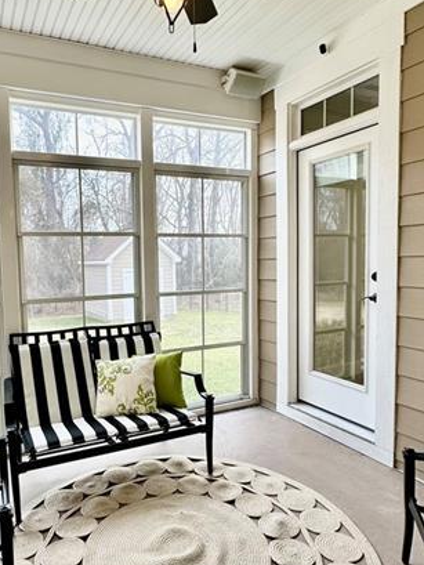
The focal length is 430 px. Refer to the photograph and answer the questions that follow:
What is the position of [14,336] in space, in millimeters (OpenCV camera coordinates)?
(-1415, 384, 2937)

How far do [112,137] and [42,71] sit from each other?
69 centimetres

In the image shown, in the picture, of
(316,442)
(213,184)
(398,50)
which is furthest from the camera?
(213,184)

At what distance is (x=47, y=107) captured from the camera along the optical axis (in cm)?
320

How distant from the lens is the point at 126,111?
351 cm

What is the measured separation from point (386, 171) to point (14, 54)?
267cm

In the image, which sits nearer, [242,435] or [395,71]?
[395,71]

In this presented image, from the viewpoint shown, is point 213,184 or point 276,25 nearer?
point 276,25

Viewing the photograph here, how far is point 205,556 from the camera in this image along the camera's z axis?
201 cm

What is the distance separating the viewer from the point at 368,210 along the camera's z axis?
3.25 metres

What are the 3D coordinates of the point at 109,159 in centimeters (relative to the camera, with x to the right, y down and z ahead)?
(-83, -98, 340)

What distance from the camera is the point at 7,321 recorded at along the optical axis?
118 inches

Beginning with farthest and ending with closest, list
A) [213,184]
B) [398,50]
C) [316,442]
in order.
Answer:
1. [213,184]
2. [316,442]
3. [398,50]

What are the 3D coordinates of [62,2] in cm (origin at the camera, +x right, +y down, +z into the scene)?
(-94, -174, 264)

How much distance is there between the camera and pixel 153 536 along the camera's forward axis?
2112mm

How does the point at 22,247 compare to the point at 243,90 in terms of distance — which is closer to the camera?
the point at 22,247

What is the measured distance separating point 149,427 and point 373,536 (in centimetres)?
130

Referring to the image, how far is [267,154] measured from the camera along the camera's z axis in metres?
4.01

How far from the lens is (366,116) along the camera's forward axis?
3.12 metres

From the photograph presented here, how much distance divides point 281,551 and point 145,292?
2.11 m

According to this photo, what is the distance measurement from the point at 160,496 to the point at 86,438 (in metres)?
0.56

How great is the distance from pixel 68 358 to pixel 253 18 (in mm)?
2634

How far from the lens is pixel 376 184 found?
3.14 meters
